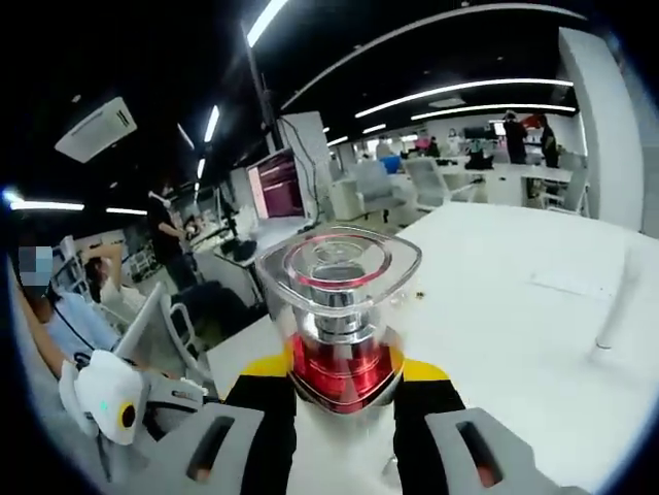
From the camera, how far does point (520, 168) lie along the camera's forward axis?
1.846 meters

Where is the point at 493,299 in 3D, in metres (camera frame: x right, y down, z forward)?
(0.290, 0.079, 0.342)

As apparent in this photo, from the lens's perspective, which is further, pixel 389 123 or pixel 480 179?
pixel 389 123

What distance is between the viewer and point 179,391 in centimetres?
13.2

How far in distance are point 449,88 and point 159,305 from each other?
17.887 ft

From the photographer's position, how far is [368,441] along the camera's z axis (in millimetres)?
190

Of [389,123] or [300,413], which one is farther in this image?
[389,123]

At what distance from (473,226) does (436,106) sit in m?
5.324

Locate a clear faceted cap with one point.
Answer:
(338, 309)

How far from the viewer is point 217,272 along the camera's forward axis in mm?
1500

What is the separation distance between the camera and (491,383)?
0.205 m

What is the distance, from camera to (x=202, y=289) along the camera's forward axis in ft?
3.997

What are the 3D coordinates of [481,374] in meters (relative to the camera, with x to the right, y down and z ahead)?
(0.190, 0.160, 0.224)

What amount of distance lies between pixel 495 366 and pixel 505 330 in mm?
77

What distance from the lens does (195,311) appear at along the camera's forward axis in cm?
108.3

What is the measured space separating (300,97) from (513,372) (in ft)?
15.804

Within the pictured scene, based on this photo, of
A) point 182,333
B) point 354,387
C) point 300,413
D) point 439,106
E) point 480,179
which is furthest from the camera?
point 439,106

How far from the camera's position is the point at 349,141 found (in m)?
4.950
